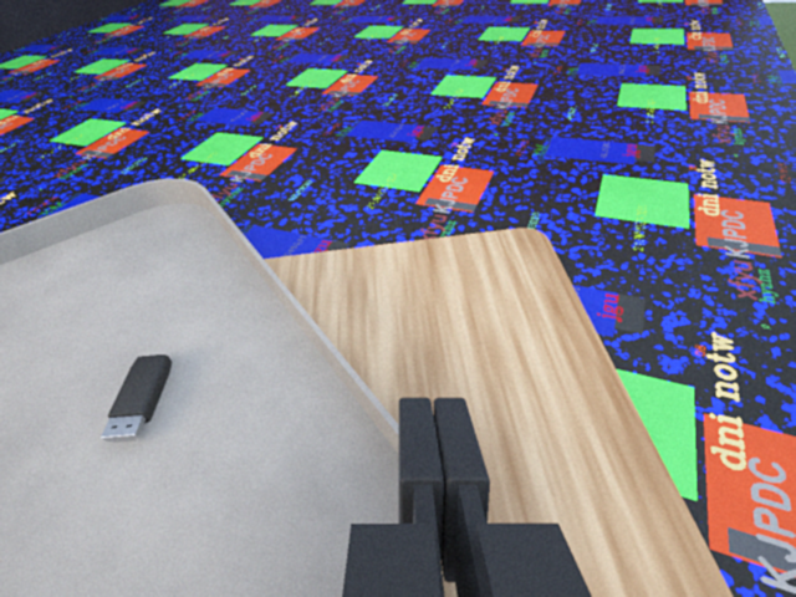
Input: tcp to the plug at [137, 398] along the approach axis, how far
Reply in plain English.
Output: 0.065 meters ahead.
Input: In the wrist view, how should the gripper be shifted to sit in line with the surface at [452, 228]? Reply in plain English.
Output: Slide 0.024 meters to the right and 0.036 meters up.
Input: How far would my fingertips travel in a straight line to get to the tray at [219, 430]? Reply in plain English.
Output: That's about 0.104 meters.
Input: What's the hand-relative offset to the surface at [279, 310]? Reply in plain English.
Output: Move the gripper 0.069 meters to the left, 0.002 meters up and 0.115 meters forward.
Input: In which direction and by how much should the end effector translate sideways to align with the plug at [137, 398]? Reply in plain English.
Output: Roughly 0.118 meters to the left for the plug at [137, 398].
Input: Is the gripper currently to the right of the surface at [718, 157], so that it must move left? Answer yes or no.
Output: no
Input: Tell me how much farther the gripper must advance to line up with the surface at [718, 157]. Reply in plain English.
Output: 0.210 meters more.
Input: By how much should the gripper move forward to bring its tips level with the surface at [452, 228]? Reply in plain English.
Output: Still 0.169 meters.
